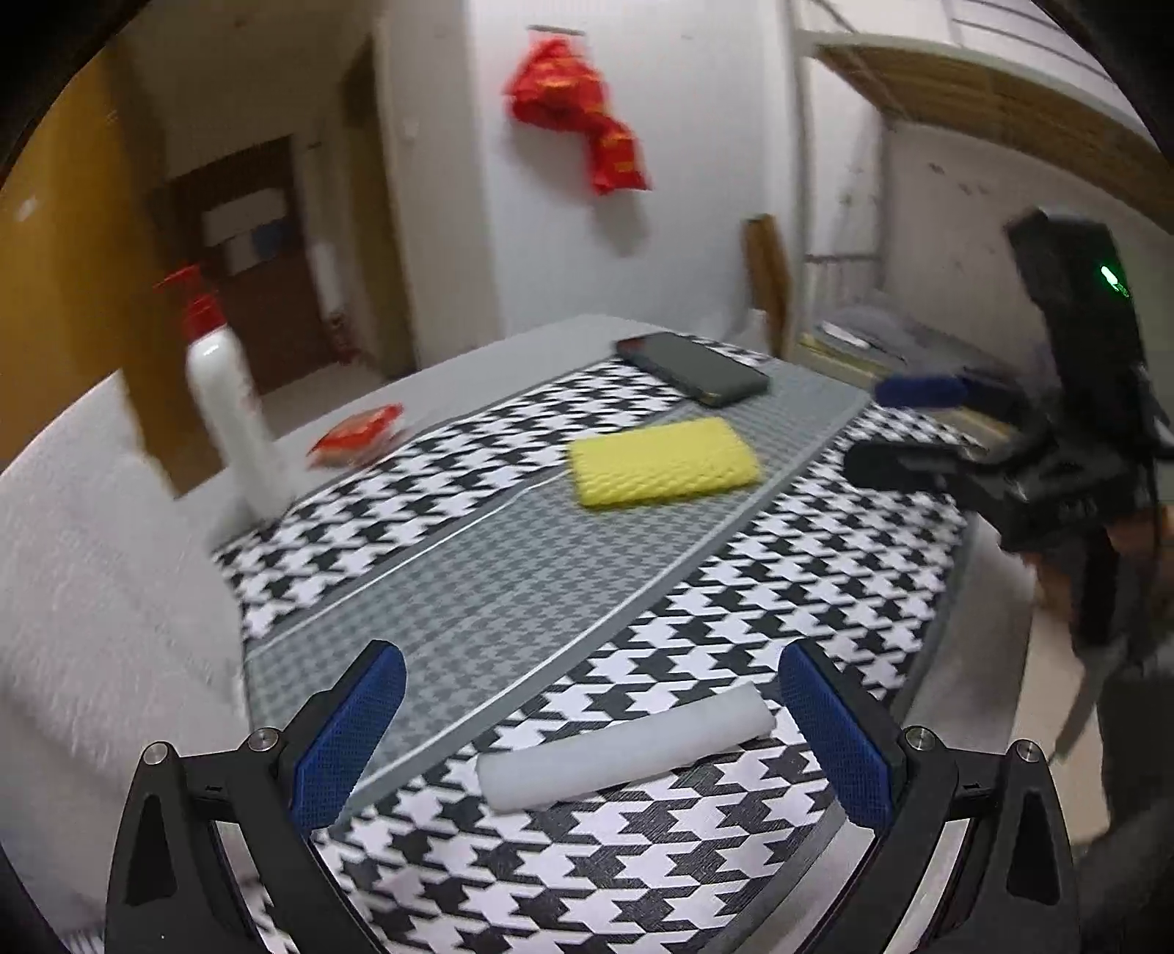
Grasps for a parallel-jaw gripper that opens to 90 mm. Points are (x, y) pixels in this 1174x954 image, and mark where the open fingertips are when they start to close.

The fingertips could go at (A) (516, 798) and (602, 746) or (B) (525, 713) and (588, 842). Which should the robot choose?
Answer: B

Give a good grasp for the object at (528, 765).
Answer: [[589, 693], [634, 831]]

